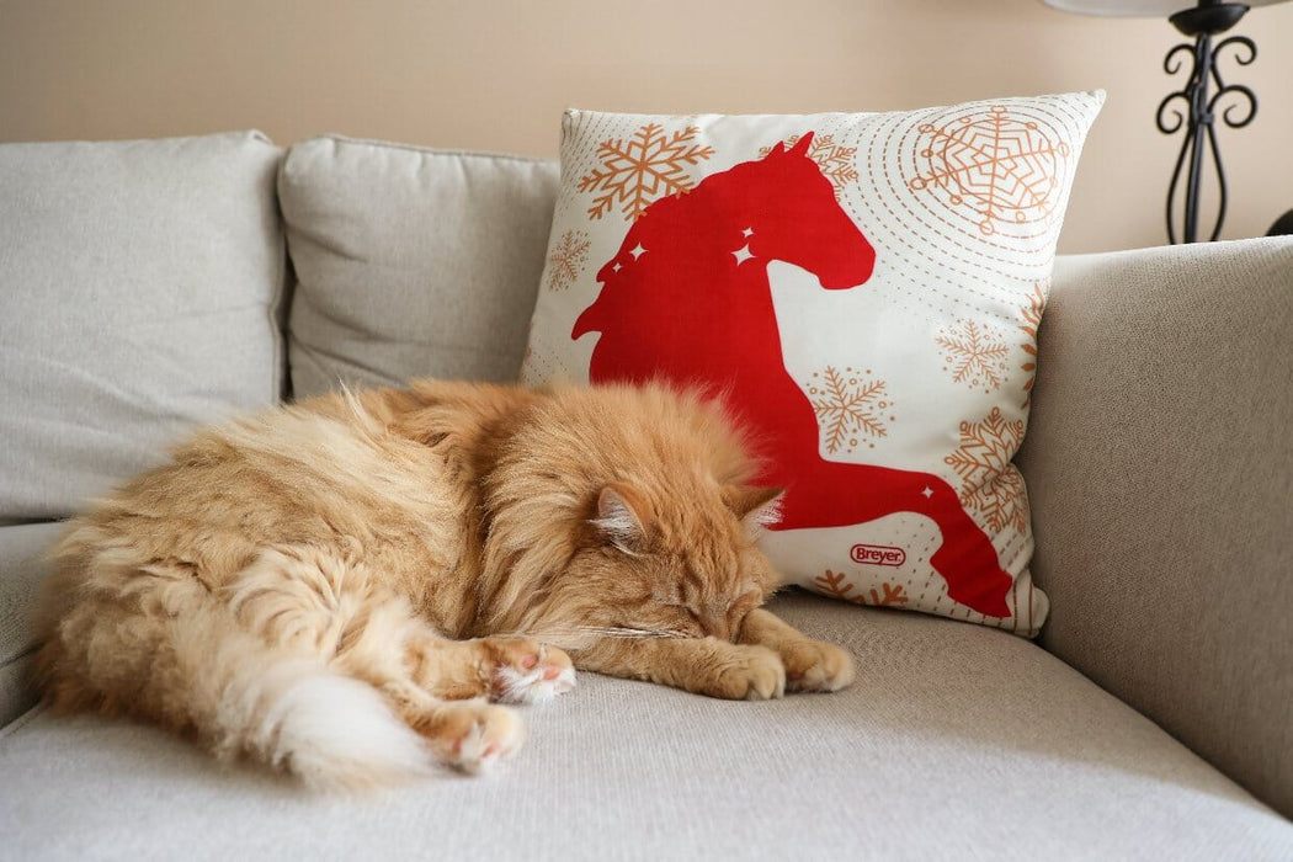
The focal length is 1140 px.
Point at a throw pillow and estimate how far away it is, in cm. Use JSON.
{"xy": [833, 318], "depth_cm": 91.3}
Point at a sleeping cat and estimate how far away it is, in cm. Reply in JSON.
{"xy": [414, 569], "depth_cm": 84.7}
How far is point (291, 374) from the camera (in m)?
1.212
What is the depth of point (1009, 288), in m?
0.918
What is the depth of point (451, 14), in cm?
134.5
